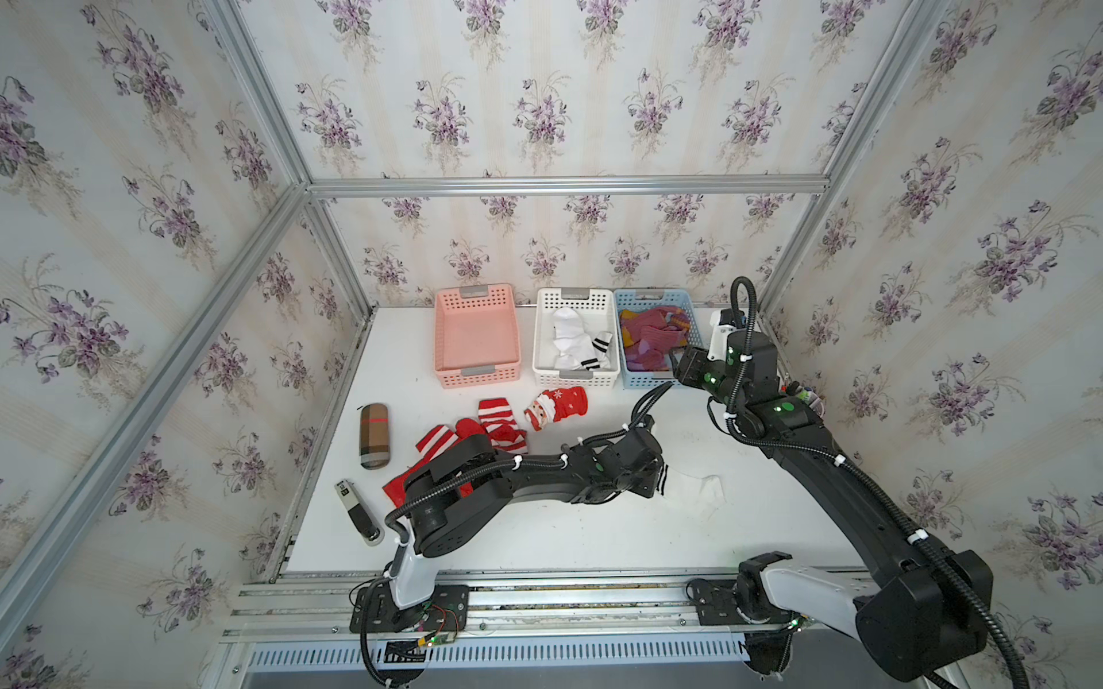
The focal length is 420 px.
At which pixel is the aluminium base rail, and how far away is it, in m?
(504, 606), 0.755 m
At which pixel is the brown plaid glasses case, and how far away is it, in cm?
(374, 449), 90.8 cm
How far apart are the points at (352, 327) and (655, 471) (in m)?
0.92
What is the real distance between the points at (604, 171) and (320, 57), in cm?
60.1
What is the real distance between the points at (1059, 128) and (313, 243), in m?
1.34
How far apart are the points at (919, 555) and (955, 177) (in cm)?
65.8
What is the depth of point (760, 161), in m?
0.95
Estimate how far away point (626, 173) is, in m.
0.98
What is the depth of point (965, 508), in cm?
69.5
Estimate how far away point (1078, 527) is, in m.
0.55
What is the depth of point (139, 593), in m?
0.60
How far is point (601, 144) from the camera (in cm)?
93.0
